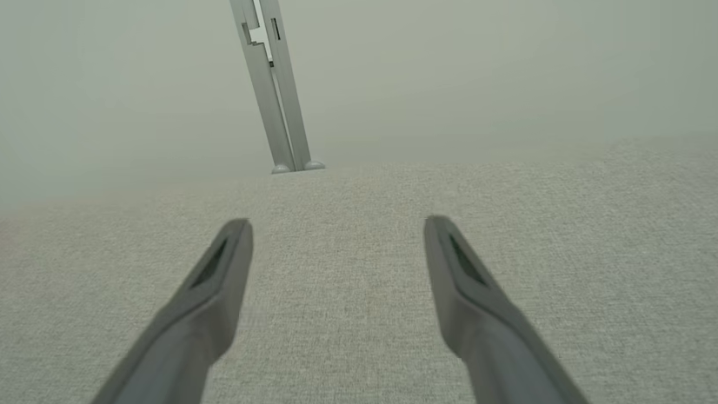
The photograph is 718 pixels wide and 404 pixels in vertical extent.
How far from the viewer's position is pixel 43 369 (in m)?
0.256

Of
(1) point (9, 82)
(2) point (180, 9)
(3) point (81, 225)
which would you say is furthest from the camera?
(1) point (9, 82)

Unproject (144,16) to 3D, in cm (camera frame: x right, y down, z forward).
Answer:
(-36.0, -31.3, 68.5)

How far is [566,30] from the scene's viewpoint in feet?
2.225

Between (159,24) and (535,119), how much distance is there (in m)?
0.657

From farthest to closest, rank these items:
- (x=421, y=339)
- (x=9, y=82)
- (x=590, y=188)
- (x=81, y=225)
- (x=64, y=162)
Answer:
(x=64, y=162)
(x=9, y=82)
(x=81, y=225)
(x=590, y=188)
(x=421, y=339)

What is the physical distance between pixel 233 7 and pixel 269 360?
615mm

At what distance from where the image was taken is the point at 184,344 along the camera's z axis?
0.071 meters

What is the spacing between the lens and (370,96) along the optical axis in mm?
741

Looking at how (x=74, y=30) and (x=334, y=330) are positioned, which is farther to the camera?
(x=74, y=30)

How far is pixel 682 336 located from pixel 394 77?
57.8 cm

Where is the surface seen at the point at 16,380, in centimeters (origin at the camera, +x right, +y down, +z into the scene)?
(-21.8, 11.4, 25.2)

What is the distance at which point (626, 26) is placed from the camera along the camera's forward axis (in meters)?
0.673

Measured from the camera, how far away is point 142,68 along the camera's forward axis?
0.728 metres

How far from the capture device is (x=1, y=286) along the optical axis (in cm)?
34.3

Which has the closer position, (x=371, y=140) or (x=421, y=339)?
(x=421, y=339)

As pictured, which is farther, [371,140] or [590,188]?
[371,140]

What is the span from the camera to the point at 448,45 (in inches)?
27.35

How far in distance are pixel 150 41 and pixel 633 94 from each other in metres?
0.809

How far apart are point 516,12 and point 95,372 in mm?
701

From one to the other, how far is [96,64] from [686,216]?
2.800ft

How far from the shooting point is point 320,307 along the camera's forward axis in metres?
0.273

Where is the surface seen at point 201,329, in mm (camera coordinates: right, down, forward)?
(-29, 24, 77)
